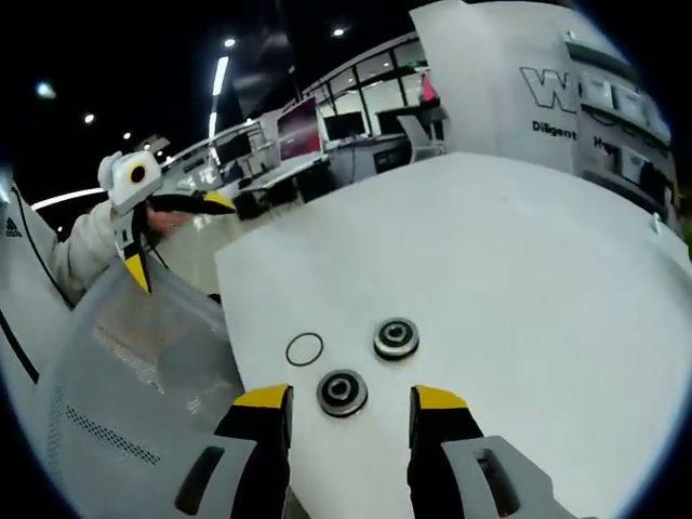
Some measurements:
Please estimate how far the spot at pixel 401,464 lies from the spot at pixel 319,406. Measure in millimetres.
89mm
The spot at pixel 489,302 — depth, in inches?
8.7in
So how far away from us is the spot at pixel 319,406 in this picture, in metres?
0.178m
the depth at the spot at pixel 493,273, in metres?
0.254m
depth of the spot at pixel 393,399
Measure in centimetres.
16.9cm
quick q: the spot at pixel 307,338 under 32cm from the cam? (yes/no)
yes
